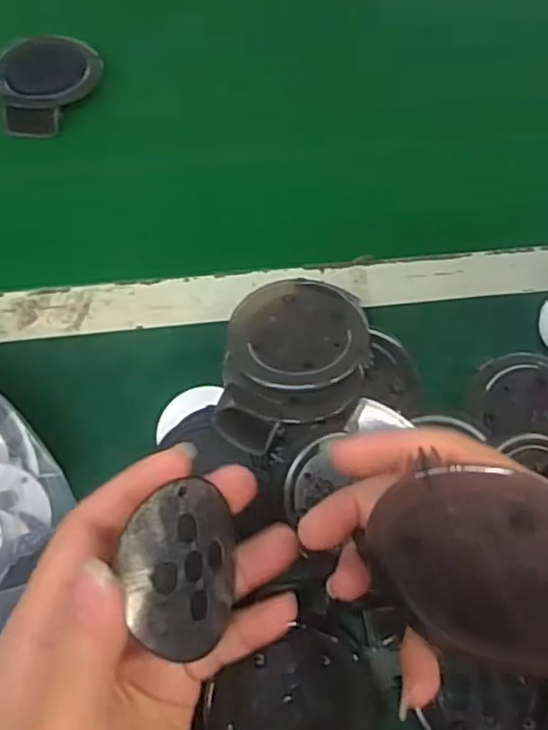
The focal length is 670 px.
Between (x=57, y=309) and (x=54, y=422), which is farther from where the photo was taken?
(x=57, y=309)

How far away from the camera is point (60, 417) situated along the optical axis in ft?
1.44

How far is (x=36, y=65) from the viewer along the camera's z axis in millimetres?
554

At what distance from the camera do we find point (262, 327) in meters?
0.44

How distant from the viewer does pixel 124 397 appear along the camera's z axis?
45.2cm

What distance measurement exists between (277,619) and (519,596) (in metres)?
0.10

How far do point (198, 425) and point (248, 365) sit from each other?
0.05m

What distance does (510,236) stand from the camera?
0.65m

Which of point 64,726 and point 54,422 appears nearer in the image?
point 64,726

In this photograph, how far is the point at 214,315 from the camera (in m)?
0.47

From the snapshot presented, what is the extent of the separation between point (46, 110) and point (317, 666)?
457 mm

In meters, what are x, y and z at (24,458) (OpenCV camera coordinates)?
(-0.141, 0.052, 0.396)

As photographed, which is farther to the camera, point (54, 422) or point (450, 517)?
point (54, 422)

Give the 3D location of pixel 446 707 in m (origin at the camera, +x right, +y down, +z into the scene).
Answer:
(0.097, 0.191, 0.381)

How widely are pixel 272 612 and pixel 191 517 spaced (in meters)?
0.06

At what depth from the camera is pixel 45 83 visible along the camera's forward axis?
55.2 centimetres

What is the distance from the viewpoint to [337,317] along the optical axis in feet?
1.45

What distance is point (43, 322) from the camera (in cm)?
48.0

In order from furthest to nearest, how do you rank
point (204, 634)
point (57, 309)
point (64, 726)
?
point (57, 309), point (204, 634), point (64, 726)

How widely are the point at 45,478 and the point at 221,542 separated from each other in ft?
0.57

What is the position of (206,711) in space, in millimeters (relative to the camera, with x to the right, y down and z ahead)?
(-35, 185, 373)

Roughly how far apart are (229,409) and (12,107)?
318mm

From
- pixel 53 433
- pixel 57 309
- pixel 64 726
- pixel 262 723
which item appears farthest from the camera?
pixel 57 309
